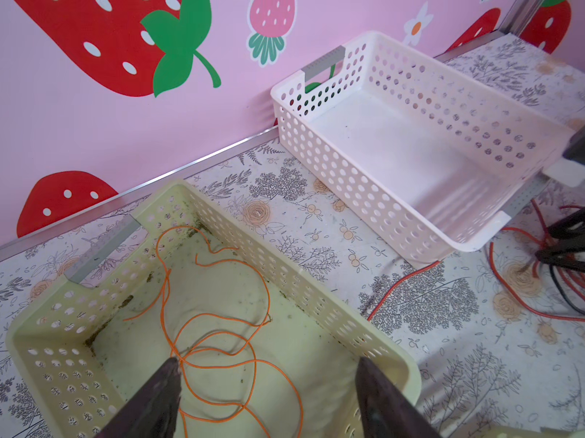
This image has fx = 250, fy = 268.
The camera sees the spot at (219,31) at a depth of 30 centimeters.
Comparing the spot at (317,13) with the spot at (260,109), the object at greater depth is the spot at (260,109).
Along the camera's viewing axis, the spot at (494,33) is 58 centimeters out.
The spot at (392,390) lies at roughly 7 centimeters from the camera.
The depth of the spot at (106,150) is 32 centimeters.
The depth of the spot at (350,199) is 33 centimeters.
